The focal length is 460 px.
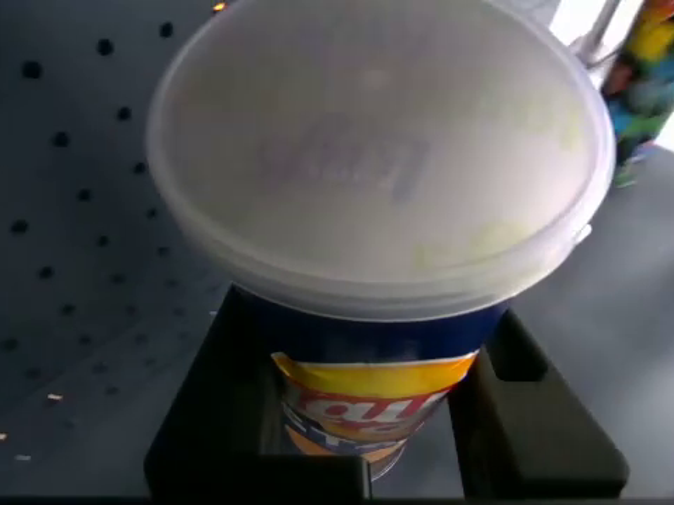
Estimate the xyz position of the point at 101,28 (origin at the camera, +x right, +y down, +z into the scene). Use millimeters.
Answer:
(-84, -80, 159)

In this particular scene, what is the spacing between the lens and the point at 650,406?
26.4cm

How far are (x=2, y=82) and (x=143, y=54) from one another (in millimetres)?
50

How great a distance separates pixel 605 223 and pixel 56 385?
0.412 m

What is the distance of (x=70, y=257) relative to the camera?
20.0 cm

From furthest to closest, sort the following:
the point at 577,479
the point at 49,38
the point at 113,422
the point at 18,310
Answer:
the point at 113,422
the point at 18,310
the point at 49,38
the point at 577,479

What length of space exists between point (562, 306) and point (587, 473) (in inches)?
11.03

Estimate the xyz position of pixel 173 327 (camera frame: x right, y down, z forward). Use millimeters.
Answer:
(-99, 46, 273)

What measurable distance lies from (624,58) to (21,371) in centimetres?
46.6

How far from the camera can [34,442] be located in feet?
0.748

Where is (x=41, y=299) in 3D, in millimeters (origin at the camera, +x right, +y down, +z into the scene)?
(-134, 21, 200)

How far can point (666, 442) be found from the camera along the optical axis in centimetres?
24.8

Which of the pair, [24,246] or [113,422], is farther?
[113,422]

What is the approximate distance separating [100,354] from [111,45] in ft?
0.517

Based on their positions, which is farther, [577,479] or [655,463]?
[655,463]

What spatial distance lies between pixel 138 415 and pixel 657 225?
16.66 inches

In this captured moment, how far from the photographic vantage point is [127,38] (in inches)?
6.58

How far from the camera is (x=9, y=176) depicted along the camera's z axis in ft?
0.531

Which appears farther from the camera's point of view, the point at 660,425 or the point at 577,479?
the point at 660,425

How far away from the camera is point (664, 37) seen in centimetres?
34.3

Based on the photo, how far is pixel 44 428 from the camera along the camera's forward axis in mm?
229

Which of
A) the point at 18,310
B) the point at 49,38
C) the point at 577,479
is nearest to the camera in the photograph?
the point at 577,479

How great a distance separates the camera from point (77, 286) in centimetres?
21.1
